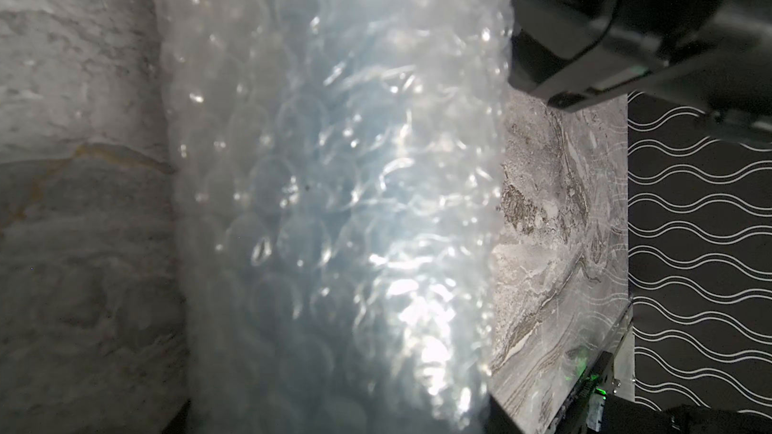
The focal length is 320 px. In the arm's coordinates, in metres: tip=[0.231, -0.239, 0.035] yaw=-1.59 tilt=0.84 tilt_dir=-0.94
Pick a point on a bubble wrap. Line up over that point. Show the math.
Bubble wrap: at (337, 51)
Where the gripper would land: (299, 355)
Error right in the picture ≈ -0.026 m, ignoring height (the point only appears right of the landing spot because of the viewpoint)
Error up in the picture ≈ 0.076 m
Picture right, in the arm's axes = (cos(yaw), sin(yaw)) = (cos(-1.59), sin(-1.59)) = (-0.019, -1.000)
Picture up, in the arm's axes = (-sin(yaw), cos(yaw)) = (1.000, -0.019)
Move = error right * picture right + error up * picture up = -0.026 * (-0.019, -1.000) + 0.076 * (1.000, -0.019) = (0.076, 0.025) m
Target = tip + move = (0.231, -0.239) + (0.076, 0.025) = (0.307, -0.214) m
Length of the move = sqrt(0.076^2 + 0.025^2) = 0.080 m
Lined up before moving (within 0.02 m)? 0.080 >= 0.02, so no
